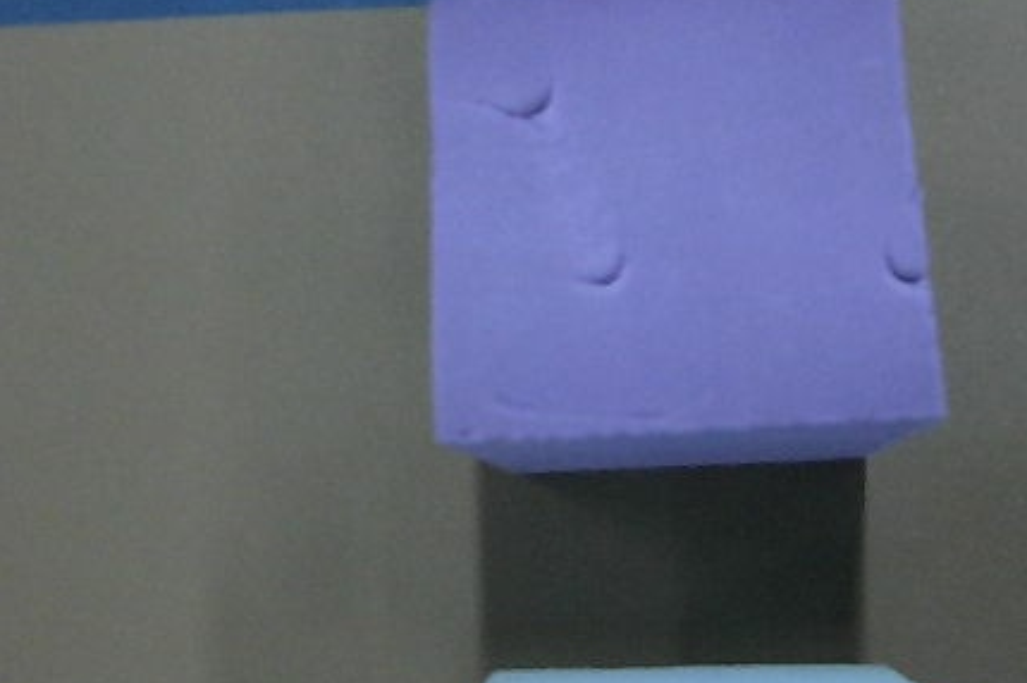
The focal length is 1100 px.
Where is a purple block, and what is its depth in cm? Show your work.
Position in the image: (679, 228)
Edge pixels: (433, 238), (921, 206)
Size in the image = sqrt((921 - 433)**2 + (238 - 206)**2) = 489 px
True size ~ 6.4 cm
Distance = focal length * true size / size in the image = 1100 * 6.4 / 489 = 14.4 cm
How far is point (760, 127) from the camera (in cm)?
14.7
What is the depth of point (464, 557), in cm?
20.0
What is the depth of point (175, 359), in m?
0.211
